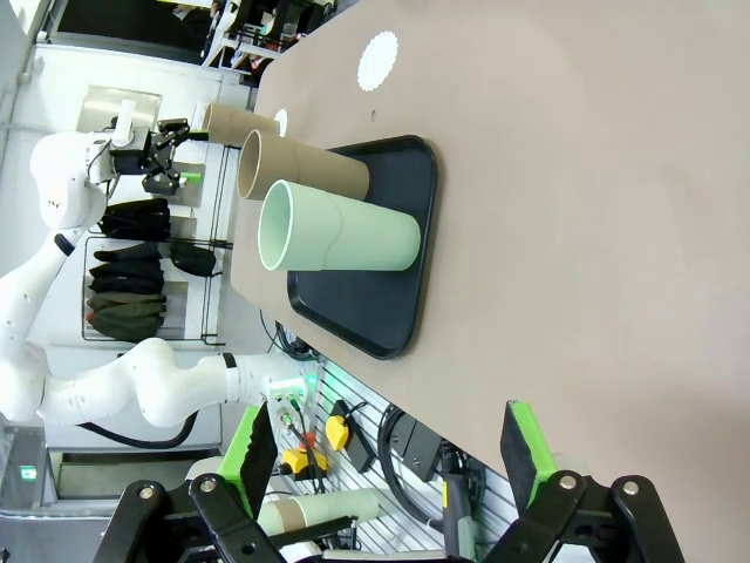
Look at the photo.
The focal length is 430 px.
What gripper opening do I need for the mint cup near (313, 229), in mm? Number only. 72
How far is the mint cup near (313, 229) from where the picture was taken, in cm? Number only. 37.7
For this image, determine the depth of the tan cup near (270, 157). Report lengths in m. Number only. 0.459
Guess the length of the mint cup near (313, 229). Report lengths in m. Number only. 0.170
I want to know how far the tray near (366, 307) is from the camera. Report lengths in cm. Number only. 54.8
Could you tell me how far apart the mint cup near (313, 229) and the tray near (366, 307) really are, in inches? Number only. 7.6
